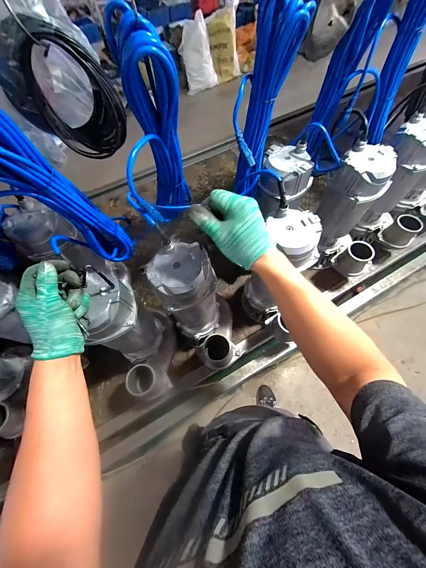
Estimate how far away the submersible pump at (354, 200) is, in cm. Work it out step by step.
Edge pixels: (395, 152), (316, 267)
Real size ≈ 41.5 cm
Size in the image = √((395 − 316)² + (267 − 152)²) = 140 px
Focal length ≈ 220 px
Distance from the camera = focal length × real size ÷ size in the image = 220 × 41.5 ÷ 140 = 65.2 cm
